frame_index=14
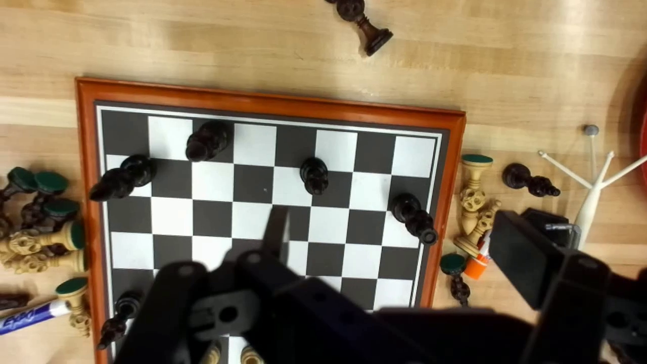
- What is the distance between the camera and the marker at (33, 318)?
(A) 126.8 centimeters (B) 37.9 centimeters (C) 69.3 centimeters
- (B)
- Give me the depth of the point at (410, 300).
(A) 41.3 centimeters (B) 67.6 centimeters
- (A)
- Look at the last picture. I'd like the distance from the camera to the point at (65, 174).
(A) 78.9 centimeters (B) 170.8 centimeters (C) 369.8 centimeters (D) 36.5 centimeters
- (D)
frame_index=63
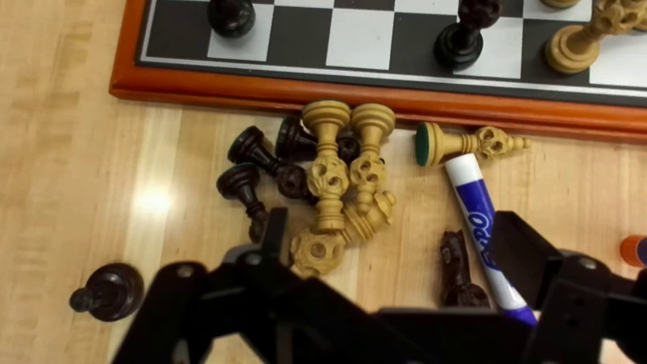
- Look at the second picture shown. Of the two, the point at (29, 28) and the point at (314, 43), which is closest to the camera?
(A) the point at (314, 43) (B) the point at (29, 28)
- (A)
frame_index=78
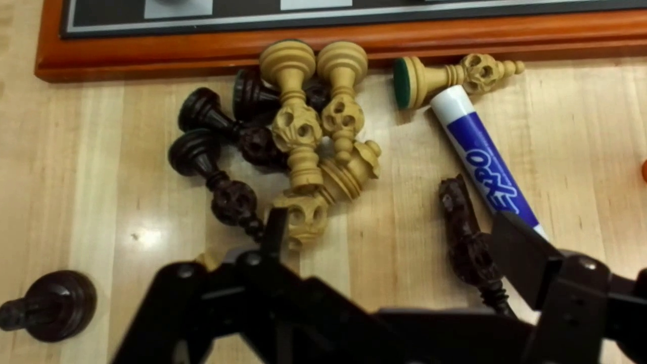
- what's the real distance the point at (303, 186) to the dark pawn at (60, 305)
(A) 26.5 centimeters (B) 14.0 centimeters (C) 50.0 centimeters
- (B)
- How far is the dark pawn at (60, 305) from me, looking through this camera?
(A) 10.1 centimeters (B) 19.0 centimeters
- (B)
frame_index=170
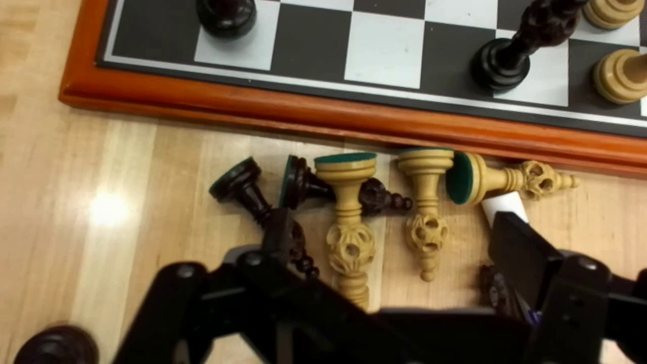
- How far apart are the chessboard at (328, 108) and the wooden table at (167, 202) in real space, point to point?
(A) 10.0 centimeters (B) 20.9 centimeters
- (A)
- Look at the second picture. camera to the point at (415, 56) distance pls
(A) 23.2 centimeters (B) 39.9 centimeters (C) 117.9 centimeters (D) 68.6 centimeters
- (A)
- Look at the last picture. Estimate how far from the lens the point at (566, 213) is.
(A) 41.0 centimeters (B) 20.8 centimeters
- (B)
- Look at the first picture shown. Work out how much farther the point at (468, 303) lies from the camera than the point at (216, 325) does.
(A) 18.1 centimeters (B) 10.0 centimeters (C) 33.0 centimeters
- (C)
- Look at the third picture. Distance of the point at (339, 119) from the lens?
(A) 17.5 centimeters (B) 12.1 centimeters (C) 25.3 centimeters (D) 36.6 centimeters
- (A)
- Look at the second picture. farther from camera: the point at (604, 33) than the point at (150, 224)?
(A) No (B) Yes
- (A)
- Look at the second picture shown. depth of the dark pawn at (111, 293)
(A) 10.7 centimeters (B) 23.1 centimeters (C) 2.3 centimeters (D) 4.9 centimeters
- (B)
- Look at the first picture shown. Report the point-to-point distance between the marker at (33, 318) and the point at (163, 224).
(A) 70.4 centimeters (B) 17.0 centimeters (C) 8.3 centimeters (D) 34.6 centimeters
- (B)
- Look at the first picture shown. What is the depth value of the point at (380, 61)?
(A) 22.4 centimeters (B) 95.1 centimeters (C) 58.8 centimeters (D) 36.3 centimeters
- (D)
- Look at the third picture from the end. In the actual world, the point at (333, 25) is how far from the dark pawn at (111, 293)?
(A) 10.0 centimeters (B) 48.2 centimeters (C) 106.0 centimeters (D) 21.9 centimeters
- (D)
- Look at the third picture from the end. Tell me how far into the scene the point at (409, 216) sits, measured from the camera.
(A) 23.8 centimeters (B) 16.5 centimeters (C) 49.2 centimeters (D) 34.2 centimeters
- (A)
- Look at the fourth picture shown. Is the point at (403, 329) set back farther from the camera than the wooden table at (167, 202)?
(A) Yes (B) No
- (B)
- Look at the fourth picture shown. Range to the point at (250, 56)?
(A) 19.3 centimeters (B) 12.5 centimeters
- (A)
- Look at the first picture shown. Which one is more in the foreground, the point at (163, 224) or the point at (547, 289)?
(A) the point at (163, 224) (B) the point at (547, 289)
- (B)
